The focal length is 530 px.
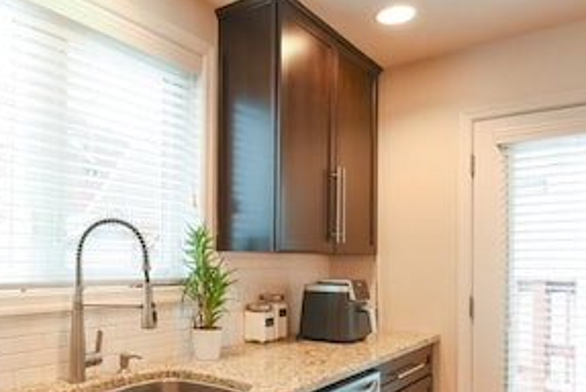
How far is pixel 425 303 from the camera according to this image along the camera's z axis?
10.3 feet

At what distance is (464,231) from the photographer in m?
3.04

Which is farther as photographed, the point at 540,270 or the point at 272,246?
the point at 540,270

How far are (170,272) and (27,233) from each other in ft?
2.30

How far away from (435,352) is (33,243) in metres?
2.28

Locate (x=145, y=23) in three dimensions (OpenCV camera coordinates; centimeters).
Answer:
(-61, -68, 214)

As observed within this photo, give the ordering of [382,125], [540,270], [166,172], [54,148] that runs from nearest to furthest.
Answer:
[54,148] → [166,172] → [540,270] → [382,125]

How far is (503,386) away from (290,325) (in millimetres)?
1119

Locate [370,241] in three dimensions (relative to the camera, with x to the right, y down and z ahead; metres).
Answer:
(0.42, 0.29, 3.23)

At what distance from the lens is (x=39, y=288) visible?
1651 millimetres

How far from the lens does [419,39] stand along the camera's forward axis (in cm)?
305

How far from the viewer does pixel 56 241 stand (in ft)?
5.76

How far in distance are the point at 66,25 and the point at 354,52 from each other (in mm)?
1666

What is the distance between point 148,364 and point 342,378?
754 mm

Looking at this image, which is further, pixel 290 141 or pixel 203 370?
pixel 290 141

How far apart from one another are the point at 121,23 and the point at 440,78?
1891mm

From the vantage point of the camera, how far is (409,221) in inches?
128

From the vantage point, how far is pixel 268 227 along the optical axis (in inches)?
92.9

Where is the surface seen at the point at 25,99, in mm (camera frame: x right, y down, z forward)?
(-912, -329, 1704)

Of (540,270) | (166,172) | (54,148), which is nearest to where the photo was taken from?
(54,148)

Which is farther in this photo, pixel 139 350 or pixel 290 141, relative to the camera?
pixel 290 141

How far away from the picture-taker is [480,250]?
300cm

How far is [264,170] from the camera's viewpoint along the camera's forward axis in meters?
2.39
